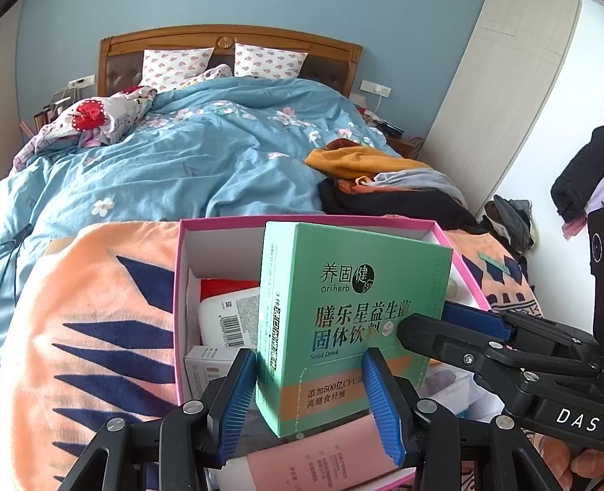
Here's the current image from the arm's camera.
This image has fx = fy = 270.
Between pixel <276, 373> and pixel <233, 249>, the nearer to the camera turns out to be pixel <276, 373>.
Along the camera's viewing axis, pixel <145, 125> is 34.7in out.
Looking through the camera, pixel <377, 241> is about 4.4in away.
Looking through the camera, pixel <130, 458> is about 1.8in away.
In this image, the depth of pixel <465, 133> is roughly 66.2in.
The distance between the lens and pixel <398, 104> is 74.8in.
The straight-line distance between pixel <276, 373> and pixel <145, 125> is 44.6in.
